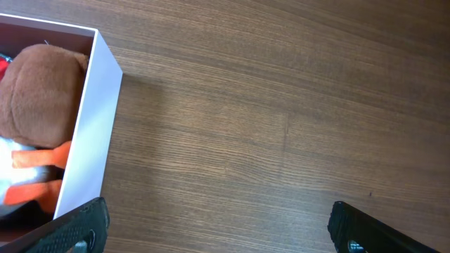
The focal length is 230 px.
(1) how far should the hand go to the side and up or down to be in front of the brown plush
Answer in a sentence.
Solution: The end effector points straight at the brown plush after shifting 162 millimetres left and 22 millimetres up.
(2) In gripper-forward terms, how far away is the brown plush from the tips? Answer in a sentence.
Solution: Along where the gripper points, the separation between its tips and the brown plush is 124 millimetres.
